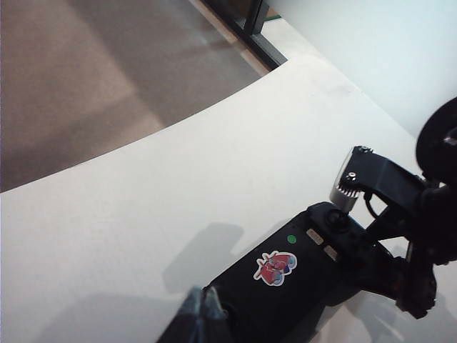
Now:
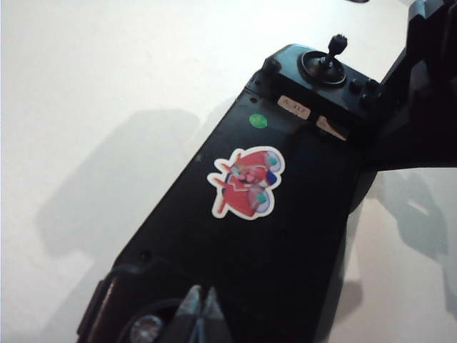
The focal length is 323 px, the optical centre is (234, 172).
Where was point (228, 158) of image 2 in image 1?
[269, 254]
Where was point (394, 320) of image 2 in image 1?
out of view
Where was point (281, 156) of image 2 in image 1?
[296, 260]
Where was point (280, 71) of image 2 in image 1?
[311, 216]
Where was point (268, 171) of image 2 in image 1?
[286, 266]
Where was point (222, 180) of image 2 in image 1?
[263, 263]
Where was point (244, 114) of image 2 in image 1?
[285, 234]
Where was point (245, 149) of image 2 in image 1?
[279, 252]
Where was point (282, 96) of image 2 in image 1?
[310, 229]
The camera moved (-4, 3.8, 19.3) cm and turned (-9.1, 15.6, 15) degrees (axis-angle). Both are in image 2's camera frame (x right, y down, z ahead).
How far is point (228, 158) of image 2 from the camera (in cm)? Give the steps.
In image 1: (269, 254)
Lens distortion: small
Without the rotation = (269, 254) rotated by (9.1, -15.6, -15) degrees = (195, 201)
Parallax in y = 201 - 158 = 43 px
Pixels from centre = 201 - 172 = 29 px
Depth = (focal length × move down - pixels from centre × move ahead) / parallax = (323 × 3.8 - 29 × 19.3) / 43 = (1227.4 - 559.7) / 43 = 667.7 / 43 = 15.5 cm
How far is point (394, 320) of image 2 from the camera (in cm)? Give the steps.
In image 1: out of view, so can't triangulate
Depth ≈ 17.5 cm
